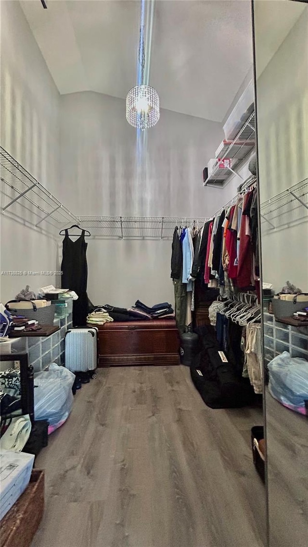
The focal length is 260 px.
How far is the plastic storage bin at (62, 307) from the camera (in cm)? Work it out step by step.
Opposite edges: (61, 298), (61, 318)
True span ≈ 22.3 cm
Apparent span = 318 − 298 = 20 px
Distance from the camera = focal length × true span ÷ apparent span = 260 × 22.3 ÷ 20 = 289.9 cm
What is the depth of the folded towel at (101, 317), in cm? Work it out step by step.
Opposite edges: (86, 319), (113, 319)
True span ≈ 34.0 cm
Apparent span = 113 − 86 = 27 px
Distance from the camera = focal length × true span ÷ apparent span = 260 × 34.0 ÷ 27 = 327.4 cm
